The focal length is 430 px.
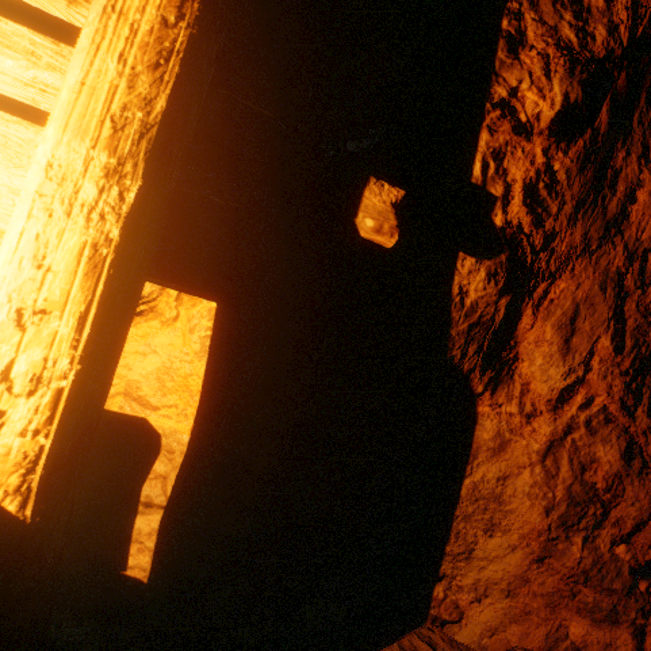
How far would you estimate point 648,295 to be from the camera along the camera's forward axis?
2.03m

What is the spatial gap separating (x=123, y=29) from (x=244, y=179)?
408mm

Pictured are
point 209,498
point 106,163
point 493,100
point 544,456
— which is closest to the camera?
point 106,163

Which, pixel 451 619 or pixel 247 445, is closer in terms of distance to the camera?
pixel 247 445

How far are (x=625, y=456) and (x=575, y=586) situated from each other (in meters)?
0.69

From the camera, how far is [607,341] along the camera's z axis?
2.04 meters

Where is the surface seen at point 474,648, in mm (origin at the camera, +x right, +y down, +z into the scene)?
(751, 1622, 2154)

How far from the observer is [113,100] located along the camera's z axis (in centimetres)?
76

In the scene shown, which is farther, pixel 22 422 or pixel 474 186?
pixel 474 186

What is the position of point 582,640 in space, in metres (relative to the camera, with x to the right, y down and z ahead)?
(1.28, 1.56, 2.10)

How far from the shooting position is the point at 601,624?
6.90 ft

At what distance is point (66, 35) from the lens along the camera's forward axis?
1211 millimetres

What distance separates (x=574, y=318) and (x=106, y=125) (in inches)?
77.2

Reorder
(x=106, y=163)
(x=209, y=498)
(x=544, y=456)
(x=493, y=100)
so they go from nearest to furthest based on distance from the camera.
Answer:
1. (x=106, y=163)
2. (x=493, y=100)
3. (x=209, y=498)
4. (x=544, y=456)

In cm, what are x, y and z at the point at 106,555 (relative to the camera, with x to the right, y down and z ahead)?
(-84, 88, 171)

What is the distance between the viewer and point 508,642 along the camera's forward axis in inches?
83.5

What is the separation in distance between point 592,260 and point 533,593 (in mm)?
1631

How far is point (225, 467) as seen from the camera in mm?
1679

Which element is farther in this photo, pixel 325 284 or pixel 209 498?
pixel 209 498

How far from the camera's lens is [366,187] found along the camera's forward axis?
119 centimetres

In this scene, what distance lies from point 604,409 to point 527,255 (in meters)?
0.99

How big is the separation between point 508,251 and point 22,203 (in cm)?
152

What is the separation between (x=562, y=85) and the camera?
149cm
